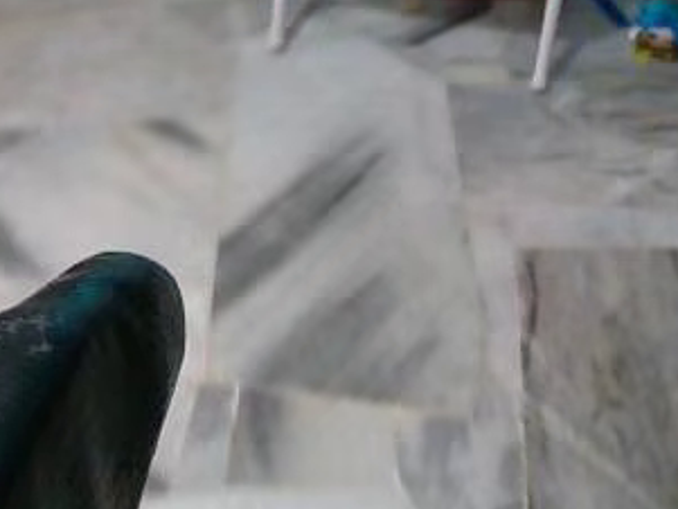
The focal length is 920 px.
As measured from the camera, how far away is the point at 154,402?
97mm

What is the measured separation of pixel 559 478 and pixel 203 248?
50.2cm

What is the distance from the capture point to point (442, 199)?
1.19m

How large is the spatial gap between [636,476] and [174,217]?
631 mm

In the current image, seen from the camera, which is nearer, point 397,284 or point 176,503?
point 176,503

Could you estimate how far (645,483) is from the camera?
919 millimetres

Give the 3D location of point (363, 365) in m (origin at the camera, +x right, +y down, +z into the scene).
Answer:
(0.028, 0.123, 1.019)

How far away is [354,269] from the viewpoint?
111.5 cm

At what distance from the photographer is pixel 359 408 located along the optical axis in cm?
98.2

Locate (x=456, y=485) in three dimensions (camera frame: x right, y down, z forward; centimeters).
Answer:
(11.9, 23.3, 92.2)

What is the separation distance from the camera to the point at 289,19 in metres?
1.47

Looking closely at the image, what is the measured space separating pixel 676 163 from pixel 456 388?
0.50m

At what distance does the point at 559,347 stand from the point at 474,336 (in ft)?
0.32

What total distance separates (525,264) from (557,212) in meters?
0.11

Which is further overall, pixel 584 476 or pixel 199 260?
pixel 199 260

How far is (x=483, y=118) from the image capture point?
4.287 feet

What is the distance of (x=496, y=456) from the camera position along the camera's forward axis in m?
0.94

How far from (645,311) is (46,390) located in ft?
3.50

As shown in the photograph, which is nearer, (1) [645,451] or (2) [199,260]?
(1) [645,451]

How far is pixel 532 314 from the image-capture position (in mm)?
1063

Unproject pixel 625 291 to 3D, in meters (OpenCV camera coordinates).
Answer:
(0.344, 0.045, 1.086)
